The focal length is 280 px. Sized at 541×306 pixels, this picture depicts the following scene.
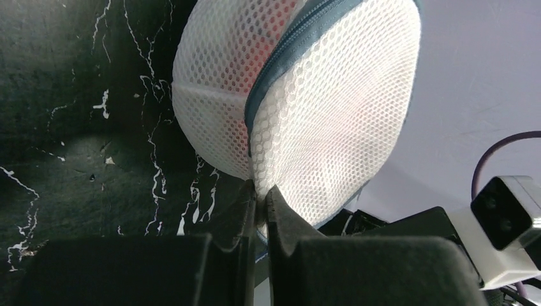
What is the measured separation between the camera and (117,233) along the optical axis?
7.36 inches

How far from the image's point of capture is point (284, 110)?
11.0cm

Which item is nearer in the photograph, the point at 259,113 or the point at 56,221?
the point at 259,113

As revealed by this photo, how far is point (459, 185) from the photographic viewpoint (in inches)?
23.65

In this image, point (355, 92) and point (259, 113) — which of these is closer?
point (259, 113)

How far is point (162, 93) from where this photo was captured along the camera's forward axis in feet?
0.594

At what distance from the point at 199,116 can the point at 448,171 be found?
63.8cm

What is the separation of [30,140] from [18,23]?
52 mm

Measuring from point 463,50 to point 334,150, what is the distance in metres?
0.568

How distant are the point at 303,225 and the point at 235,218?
0.023 m

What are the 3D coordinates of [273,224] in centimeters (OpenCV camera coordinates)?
(0.3, 2.2, 9.0)

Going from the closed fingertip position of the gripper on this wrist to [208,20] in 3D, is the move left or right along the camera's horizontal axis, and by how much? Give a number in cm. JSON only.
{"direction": "left", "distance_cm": 2.6}

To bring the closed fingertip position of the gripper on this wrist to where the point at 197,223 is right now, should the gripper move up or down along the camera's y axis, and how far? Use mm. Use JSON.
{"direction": "down", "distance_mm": 44}

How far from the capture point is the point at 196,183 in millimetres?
235

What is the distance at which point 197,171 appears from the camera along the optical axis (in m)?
0.231

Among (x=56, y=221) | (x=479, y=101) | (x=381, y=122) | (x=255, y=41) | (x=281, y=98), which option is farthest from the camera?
(x=479, y=101)

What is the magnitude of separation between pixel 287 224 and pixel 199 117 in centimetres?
9.1

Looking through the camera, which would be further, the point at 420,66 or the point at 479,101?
the point at 420,66

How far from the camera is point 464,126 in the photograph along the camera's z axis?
1.909 ft

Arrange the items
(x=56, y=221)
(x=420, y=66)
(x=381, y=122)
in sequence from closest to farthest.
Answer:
(x=56, y=221) → (x=381, y=122) → (x=420, y=66)

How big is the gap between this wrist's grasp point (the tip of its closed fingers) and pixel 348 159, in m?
0.083

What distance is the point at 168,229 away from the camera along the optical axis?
22.6 cm

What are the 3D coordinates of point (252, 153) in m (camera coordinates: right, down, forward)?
(-0.006, -0.001, 0.117)

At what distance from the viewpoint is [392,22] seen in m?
0.142

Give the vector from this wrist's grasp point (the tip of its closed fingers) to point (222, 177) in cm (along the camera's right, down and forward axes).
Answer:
(-3.8, 0.3, 11.0)

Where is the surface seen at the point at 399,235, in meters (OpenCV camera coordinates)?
(0.102, 0.061, 0.208)

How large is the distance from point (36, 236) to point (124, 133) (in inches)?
2.83
